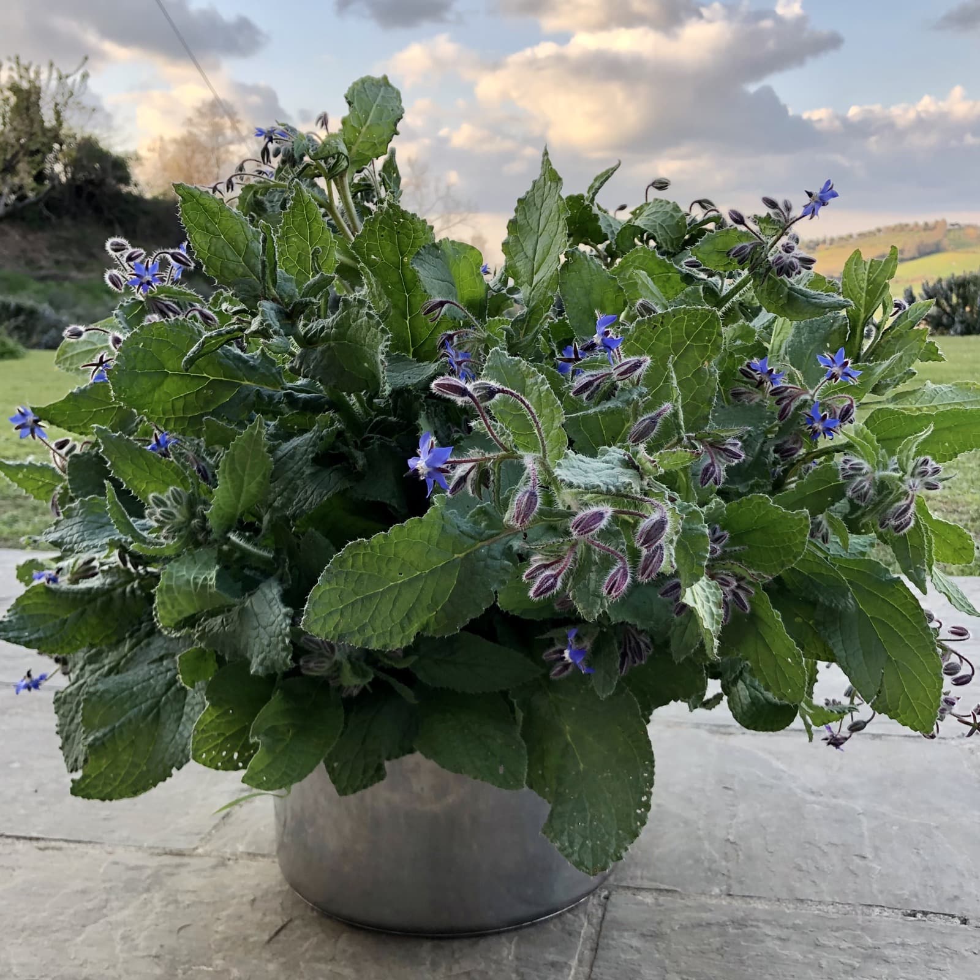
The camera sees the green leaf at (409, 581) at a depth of 0.94m.
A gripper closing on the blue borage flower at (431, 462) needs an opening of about 0.02m.
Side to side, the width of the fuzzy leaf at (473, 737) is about 0.06m.
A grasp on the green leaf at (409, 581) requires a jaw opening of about 0.07m.
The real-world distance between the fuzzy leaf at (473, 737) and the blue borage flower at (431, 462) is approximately 0.27m.
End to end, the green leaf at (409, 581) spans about 0.14m.
